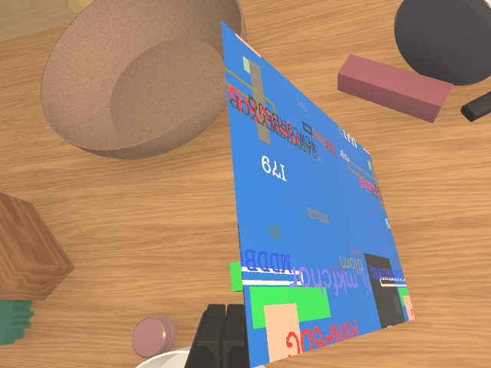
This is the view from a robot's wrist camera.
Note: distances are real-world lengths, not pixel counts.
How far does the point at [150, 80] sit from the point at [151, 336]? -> 260 mm
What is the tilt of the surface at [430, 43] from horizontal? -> 90°
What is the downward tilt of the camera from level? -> 64°
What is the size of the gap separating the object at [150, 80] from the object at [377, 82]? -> 82 mm
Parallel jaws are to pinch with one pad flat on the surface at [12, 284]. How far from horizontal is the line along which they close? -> 0°
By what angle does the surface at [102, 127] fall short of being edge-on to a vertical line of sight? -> 50°
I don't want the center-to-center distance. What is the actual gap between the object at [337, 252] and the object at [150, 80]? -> 58 mm
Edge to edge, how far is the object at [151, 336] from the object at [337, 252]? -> 101 mm
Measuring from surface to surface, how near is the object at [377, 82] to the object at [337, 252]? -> 47 mm
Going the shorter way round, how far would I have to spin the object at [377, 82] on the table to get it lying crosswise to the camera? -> 34°
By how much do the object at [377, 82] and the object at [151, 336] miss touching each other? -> 251 mm
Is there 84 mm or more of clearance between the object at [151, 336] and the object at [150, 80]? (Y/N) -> Y
